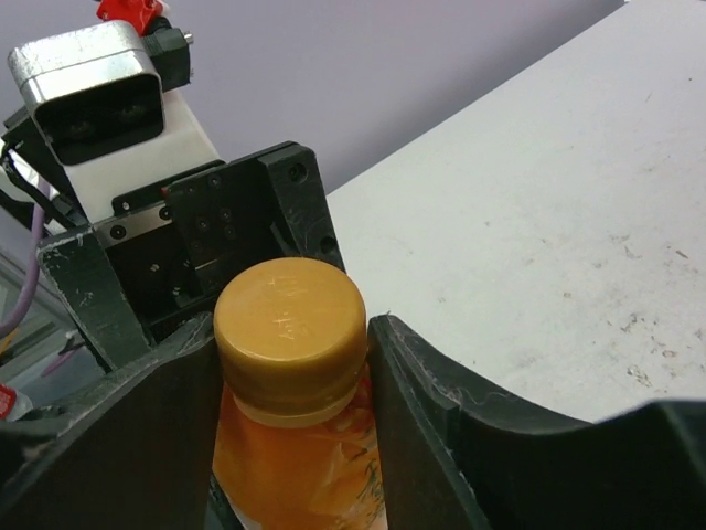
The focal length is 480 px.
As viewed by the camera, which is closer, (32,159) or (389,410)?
(389,410)

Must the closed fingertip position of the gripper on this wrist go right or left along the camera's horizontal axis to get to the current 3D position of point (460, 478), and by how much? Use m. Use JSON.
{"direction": "right", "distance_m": 0.032}

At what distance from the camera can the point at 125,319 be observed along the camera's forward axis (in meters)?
0.164

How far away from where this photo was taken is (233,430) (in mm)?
126

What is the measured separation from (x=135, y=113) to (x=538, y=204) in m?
0.523

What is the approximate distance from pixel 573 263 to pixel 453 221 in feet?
0.502

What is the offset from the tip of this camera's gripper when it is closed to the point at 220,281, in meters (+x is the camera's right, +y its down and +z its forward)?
(-0.039, -0.011, 0.051)

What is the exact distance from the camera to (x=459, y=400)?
0.083 meters

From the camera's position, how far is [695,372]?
1.378 feet

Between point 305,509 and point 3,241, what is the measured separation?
26.33 inches

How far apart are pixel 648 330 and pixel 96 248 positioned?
46.5 cm

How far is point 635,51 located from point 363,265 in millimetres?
491

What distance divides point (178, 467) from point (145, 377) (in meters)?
0.020

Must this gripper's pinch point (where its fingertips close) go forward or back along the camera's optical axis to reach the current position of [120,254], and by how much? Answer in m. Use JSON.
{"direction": "forward", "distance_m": 0.033}

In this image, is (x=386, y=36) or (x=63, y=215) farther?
(x=386, y=36)

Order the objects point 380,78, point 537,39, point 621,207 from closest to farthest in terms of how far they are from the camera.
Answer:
1. point 621,207
2. point 380,78
3. point 537,39

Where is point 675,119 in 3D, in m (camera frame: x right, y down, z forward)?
(0.379, -0.172, 0.599)

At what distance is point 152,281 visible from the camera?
194mm

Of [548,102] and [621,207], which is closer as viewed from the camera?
[621,207]

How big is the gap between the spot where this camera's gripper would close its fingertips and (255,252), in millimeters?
64

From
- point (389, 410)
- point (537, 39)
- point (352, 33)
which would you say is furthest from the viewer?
point (537, 39)

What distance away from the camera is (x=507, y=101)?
0.739 metres

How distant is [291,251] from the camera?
0.195 meters

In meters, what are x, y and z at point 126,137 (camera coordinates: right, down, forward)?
(-0.084, -0.048, 0.171)

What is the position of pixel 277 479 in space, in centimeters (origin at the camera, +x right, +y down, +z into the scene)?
(-2.0, 5.7, 12.5)

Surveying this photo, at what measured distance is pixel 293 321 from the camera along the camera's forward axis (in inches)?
4.54

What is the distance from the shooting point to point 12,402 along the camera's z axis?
67.6cm
